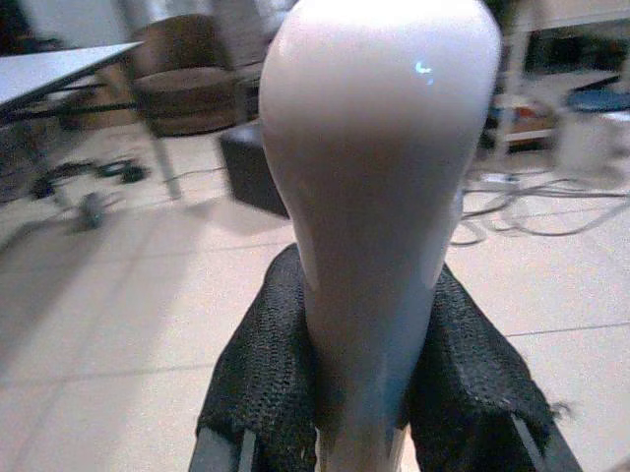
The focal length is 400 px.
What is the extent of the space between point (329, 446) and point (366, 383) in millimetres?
20

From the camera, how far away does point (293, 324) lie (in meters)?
0.06

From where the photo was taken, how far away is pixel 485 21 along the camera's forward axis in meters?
0.06

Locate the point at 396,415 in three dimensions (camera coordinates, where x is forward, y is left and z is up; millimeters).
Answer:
(69, -14, -30)

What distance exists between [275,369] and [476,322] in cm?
3.3

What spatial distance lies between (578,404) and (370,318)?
1.03m

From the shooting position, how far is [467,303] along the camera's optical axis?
0.07 metres

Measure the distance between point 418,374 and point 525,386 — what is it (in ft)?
0.05

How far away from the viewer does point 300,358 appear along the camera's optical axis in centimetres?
6.0

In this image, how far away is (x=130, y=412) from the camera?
924 millimetres

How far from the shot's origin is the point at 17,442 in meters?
0.90

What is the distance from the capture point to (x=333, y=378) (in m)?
0.06

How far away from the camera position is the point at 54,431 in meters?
0.91

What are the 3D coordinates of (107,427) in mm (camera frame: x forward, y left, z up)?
(903, 466, -420)

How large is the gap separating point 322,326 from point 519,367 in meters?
0.03

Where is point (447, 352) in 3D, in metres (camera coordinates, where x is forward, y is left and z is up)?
(0.061, -0.020, -0.017)

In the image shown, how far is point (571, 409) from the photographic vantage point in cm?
84.9

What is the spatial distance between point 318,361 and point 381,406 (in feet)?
0.04
